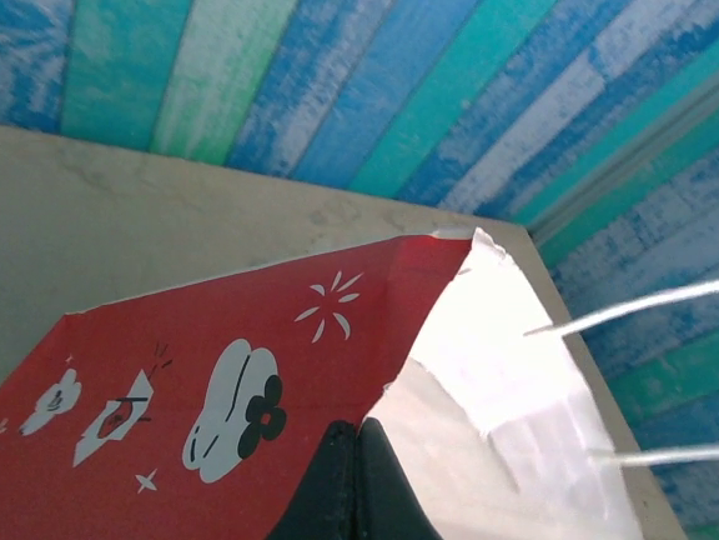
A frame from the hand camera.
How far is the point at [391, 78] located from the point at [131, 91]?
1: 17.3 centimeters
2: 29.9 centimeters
2

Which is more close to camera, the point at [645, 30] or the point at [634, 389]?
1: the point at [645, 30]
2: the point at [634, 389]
1

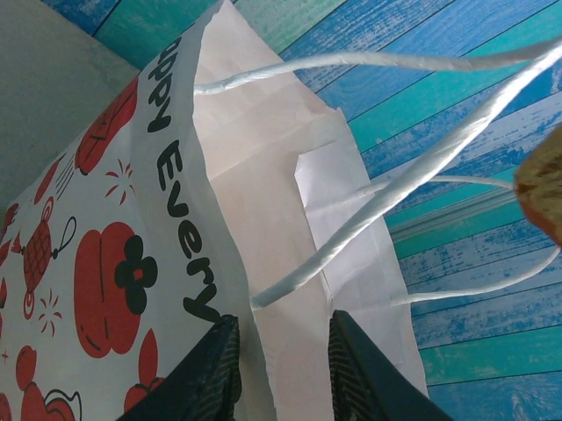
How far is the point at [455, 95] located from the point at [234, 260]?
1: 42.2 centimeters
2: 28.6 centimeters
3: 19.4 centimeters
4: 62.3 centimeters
4

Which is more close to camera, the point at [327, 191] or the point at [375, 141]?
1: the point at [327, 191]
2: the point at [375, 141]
1

